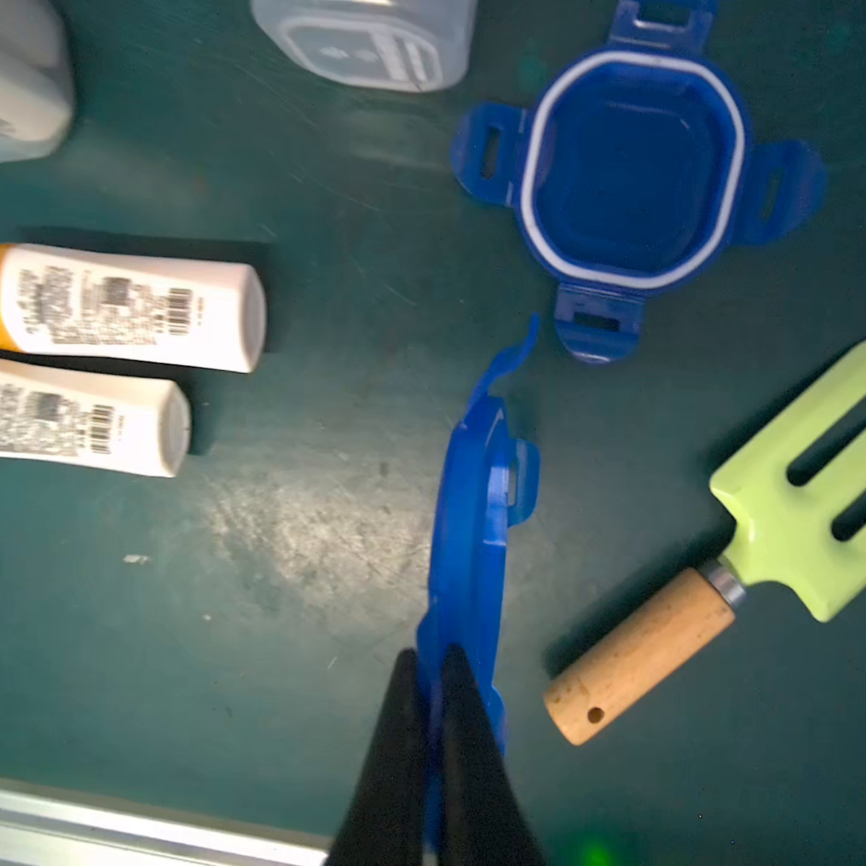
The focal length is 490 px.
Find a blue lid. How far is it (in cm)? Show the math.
Position in the image: (628, 172)
Endpoints: (565, 70), (706, 263)
Size in the image = sqrt((706 - 565)^2 + (263 - 70)^2) = 239 px
Actual size: about 8.5 cm
Depth = focal length * actual size / size in the image = 490 * 8.5 / 239 = 17.4 cm
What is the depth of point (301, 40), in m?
0.166
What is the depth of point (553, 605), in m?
0.213
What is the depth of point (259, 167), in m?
0.200
